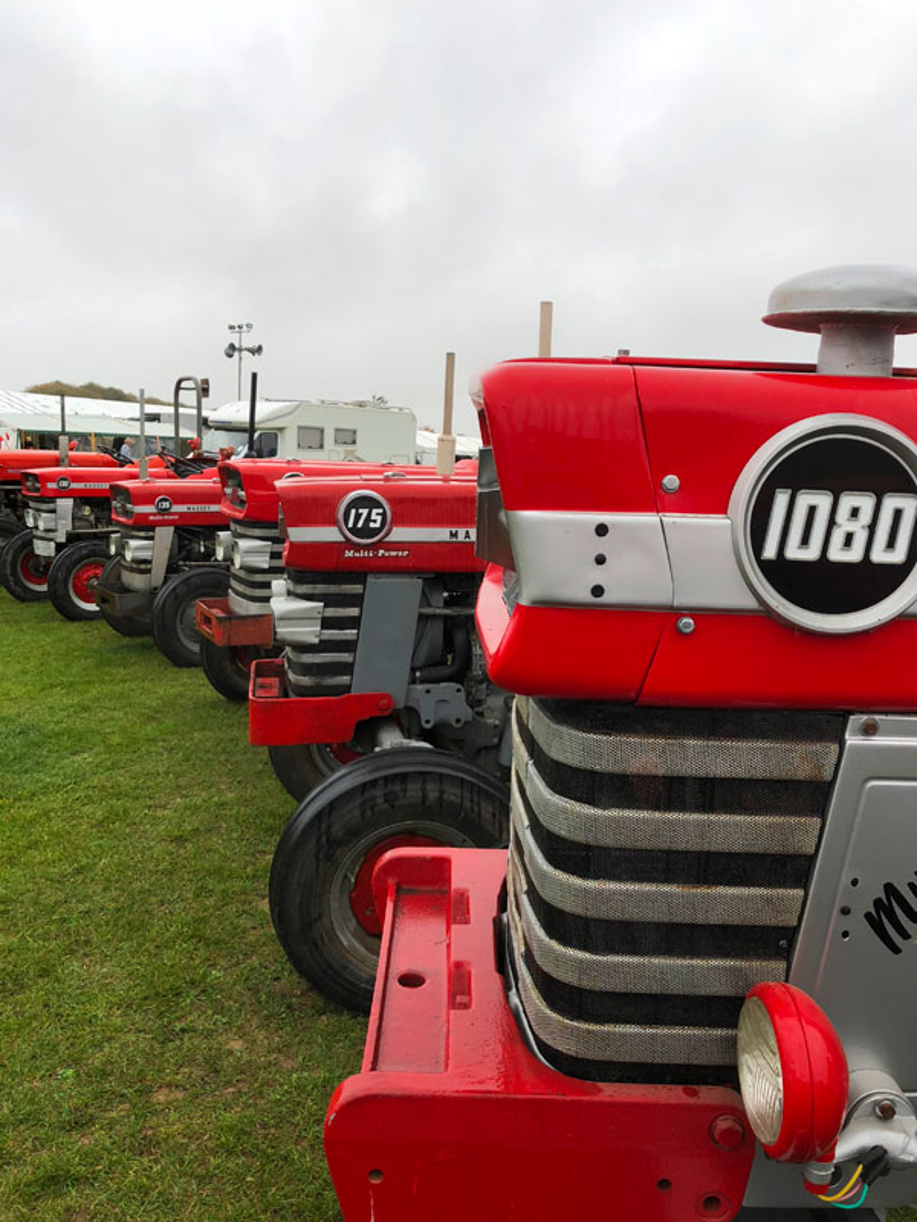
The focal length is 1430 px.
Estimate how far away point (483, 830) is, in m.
2.91
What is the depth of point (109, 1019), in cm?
293.9
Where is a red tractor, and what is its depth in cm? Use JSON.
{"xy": [369, 703], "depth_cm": 349.1}
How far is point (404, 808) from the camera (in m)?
2.86
